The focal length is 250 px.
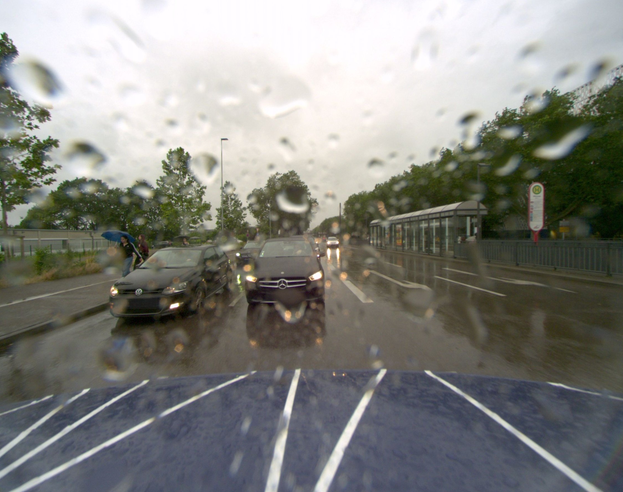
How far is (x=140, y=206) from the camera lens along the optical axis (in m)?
55.9

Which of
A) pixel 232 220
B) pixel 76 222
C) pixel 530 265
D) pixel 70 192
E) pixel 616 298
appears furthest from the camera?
pixel 76 222

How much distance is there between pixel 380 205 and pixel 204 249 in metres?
58.6

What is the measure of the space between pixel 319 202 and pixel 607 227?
50.1 metres

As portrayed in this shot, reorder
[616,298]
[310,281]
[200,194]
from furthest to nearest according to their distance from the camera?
[200,194], [616,298], [310,281]

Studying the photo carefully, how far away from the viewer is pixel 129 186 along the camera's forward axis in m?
56.1

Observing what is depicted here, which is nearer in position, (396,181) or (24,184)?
(24,184)

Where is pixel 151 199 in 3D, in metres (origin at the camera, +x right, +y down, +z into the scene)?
(-37.80, -10.86, 57.72)

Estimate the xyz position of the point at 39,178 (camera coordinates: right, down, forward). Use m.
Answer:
(-10.13, -2.49, 8.88)

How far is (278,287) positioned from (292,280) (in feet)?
1.07

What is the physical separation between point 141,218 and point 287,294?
61109 mm

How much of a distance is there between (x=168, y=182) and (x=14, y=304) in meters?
14.6

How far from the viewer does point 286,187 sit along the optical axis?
62836 mm

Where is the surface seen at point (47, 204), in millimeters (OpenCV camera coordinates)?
(-10190, -1609, 9220)

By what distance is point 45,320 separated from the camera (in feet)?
16.0

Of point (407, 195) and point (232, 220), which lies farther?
point (407, 195)

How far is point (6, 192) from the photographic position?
846cm

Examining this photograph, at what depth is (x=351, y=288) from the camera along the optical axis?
7920 millimetres

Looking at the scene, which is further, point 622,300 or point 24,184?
point 24,184

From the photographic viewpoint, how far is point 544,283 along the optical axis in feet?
26.5

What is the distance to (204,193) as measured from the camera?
2045 centimetres

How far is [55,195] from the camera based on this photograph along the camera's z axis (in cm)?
5199

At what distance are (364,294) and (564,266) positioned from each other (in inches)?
263
